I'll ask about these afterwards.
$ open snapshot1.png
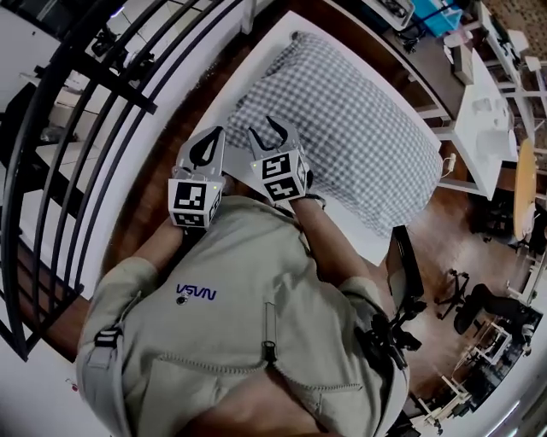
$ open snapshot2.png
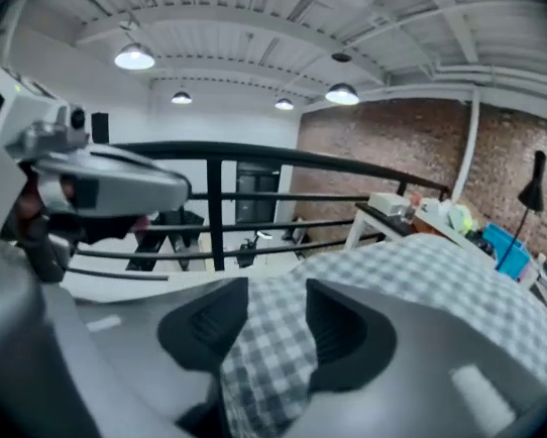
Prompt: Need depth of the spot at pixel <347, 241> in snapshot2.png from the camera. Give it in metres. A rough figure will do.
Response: 0.9 m.

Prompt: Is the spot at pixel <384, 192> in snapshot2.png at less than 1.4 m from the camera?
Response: Nope.

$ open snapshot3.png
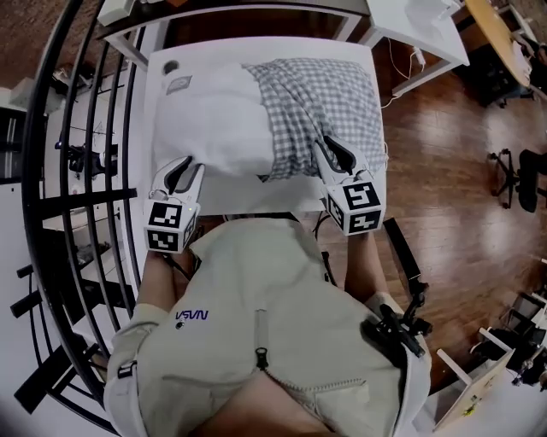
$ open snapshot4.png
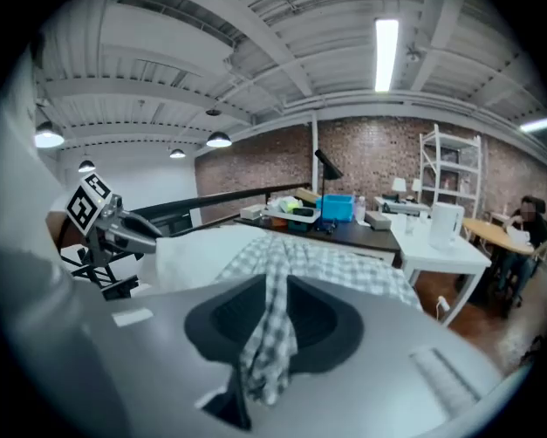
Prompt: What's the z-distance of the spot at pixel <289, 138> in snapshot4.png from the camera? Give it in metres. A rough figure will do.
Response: 2.9 m.

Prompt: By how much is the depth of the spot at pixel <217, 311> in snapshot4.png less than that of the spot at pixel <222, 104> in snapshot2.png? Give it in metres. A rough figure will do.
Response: 4.3 m.

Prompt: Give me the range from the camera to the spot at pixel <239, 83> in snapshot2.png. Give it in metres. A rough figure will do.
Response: 4.1 m.

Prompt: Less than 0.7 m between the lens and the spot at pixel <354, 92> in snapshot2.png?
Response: Nope.

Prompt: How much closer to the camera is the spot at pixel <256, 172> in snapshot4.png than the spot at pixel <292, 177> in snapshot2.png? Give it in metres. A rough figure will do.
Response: 3.0 m.

